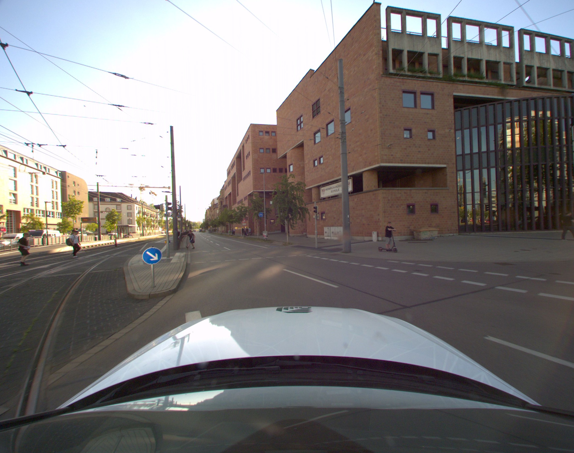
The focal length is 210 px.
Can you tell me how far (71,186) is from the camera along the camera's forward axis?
64416mm

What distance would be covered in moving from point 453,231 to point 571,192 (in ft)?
32.8

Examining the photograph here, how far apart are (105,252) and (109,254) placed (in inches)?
149

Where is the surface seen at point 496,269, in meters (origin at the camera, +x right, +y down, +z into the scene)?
(6.88, 1.47, 7.19)

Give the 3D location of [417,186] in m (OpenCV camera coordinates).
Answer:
(12.79, -3.88, 21.68)

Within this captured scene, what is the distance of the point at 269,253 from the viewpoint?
1514 centimetres

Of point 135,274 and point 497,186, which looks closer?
point 135,274

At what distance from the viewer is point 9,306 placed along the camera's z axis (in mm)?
5049

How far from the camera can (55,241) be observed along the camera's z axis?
24580mm

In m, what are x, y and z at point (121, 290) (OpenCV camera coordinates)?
(-4.15, 1.58, 5.25)

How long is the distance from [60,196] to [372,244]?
83518 mm

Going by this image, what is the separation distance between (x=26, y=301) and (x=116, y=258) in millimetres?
10089

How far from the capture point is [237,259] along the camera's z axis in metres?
12.0

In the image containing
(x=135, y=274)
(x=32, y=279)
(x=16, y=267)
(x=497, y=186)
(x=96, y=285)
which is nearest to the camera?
(x=96, y=285)

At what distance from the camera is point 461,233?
65.8 ft

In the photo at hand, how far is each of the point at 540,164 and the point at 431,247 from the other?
15.4 meters

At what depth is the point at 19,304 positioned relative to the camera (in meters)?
5.10

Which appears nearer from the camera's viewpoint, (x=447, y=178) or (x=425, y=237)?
(x=425, y=237)

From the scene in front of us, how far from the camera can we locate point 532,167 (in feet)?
61.0

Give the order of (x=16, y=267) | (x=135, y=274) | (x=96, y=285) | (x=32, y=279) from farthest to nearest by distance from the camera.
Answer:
(x=16, y=267)
(x=32, y=279)
(x=135, y=274)
(x=96, y=285)

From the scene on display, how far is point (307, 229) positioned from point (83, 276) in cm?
2290

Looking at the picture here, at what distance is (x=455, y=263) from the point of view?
346 inches

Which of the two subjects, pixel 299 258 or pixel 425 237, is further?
pixel 425 237
